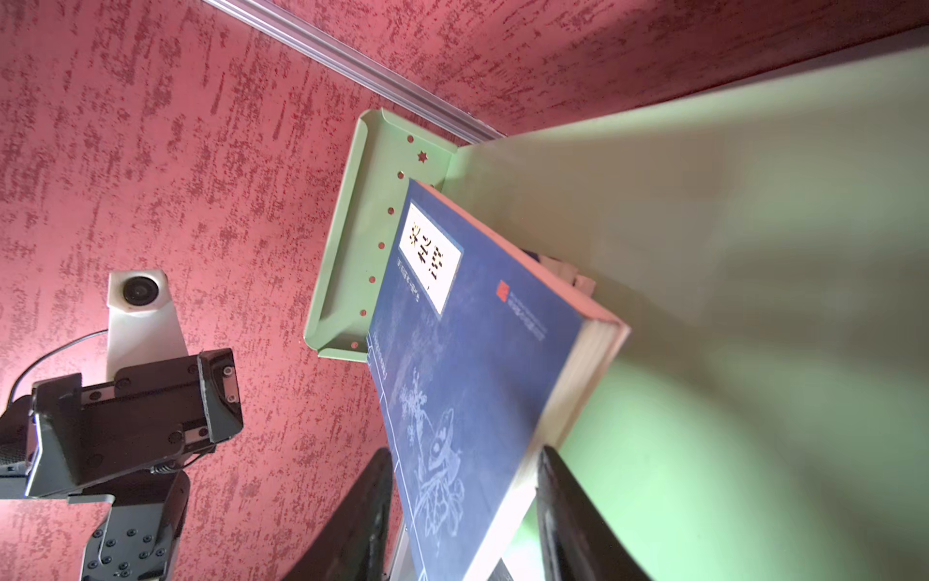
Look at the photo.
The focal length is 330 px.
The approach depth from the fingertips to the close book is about 31 mm.
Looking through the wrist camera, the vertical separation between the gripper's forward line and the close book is 18 mm up.
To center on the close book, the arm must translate right.
